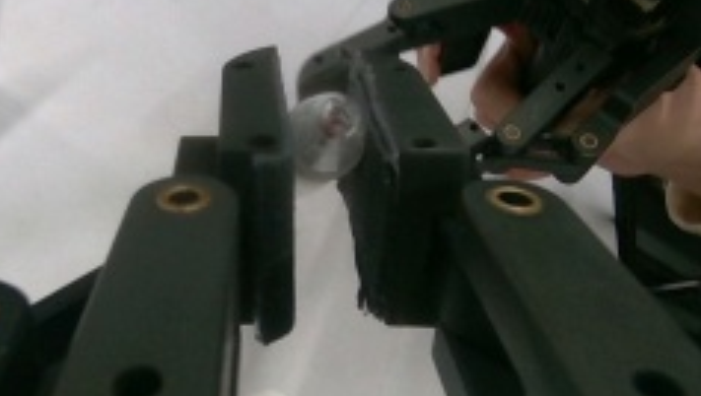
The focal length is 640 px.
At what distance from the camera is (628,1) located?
0.222 m

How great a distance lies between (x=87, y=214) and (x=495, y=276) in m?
0.193

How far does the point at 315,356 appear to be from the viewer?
9.40 inches

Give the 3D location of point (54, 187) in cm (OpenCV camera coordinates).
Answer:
(-11.1, -0.4, 22.9)

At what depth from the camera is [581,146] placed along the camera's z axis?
0.207 m

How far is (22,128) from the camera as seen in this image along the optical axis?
23.8 centimetres

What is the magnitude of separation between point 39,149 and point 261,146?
0.597 ft

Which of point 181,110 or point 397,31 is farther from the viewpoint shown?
point 181,110

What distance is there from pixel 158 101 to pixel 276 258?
0.703ft

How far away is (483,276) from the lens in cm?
7.6

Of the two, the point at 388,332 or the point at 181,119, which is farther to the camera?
the point at 181,119

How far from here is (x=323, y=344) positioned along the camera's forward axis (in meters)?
0.244

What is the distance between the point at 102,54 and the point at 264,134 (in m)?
0.229

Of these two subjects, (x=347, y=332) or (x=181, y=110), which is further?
(x=181, y=110)

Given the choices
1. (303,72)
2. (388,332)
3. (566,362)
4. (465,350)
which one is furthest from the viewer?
(388,332)

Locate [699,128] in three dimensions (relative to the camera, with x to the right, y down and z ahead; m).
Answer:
(0.145, -0.030, 0.287)

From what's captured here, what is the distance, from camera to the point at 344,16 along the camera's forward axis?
418mm

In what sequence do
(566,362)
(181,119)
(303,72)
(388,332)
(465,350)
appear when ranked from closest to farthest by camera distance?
(566,362)
(465,350)
(303,72)
(388,332)
(181,119)

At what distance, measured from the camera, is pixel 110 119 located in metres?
0.264

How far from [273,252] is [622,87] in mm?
162

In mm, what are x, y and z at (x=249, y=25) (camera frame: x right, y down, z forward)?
(-58, -100, 361)

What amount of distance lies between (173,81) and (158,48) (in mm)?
24

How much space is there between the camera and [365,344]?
0.831 ft
